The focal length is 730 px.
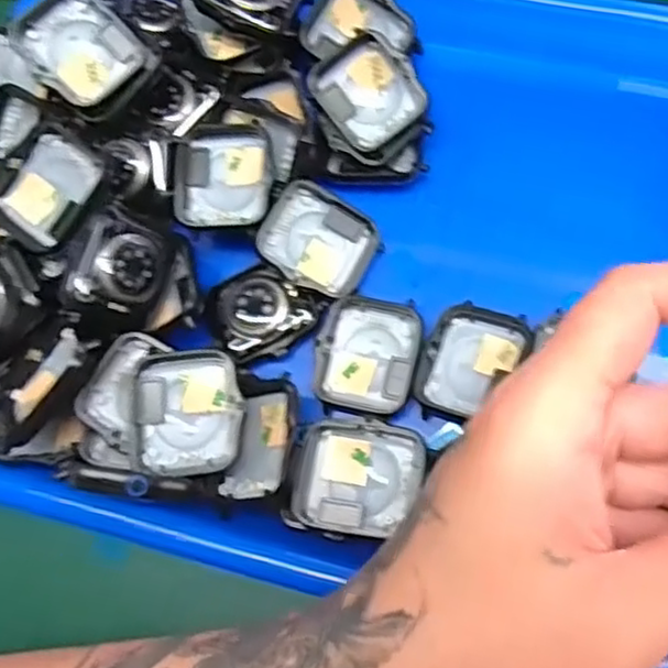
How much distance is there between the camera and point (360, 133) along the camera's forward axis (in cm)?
29.8

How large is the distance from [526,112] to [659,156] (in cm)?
5.8

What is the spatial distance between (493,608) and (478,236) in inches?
6.78

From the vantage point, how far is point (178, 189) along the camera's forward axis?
0.294 m

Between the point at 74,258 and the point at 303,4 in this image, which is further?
the point at 303,4

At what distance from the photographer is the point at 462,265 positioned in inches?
11.70

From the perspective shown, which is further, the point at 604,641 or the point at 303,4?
the point at 303,4

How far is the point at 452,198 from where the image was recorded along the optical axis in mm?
303

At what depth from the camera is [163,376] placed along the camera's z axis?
272mm

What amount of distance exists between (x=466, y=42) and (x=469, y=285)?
0.107m

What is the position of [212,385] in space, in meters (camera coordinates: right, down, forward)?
(-0.043, 0.018, 0.274)

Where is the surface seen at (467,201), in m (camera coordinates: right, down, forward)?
(0.056, -0.056, 0.302)

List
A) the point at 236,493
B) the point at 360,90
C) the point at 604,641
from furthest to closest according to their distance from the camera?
the point at 360,90
the point at 236,493
the point at 604,641

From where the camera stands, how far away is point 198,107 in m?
0.306

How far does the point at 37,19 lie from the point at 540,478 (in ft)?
0.853

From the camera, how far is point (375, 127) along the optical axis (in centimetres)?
29.8

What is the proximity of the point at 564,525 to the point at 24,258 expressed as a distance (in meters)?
0.217

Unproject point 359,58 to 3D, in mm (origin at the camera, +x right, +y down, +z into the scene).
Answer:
(11, -114, 297)

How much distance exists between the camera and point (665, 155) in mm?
281

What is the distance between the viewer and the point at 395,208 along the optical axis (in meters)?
0.303

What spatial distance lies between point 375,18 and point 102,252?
0.501ft

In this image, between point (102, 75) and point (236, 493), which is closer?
point (236, 493)

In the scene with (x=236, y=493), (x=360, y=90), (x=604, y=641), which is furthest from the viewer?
(x=360, y=90)
